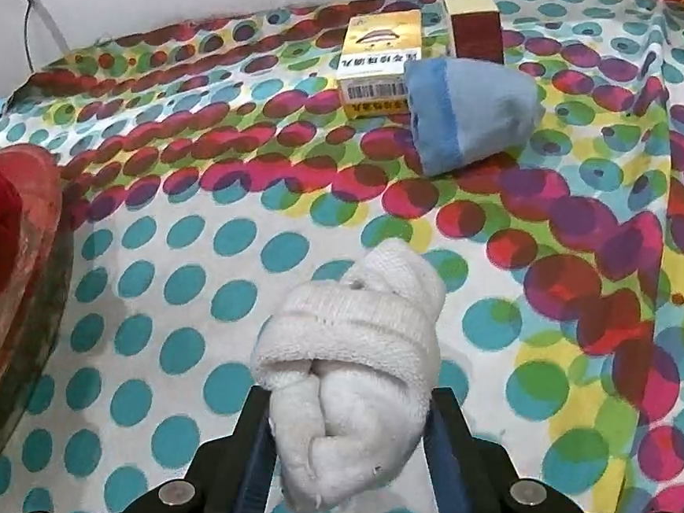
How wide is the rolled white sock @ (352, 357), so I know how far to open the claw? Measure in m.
0.040 meters
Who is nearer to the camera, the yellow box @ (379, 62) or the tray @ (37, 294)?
the tray
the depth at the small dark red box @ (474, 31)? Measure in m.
0.229 meters
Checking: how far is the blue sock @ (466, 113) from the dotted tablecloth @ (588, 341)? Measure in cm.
12.1 centimeters
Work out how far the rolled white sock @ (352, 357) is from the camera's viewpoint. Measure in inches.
4.2 inches
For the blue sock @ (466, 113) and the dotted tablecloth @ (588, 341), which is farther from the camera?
the blue sock
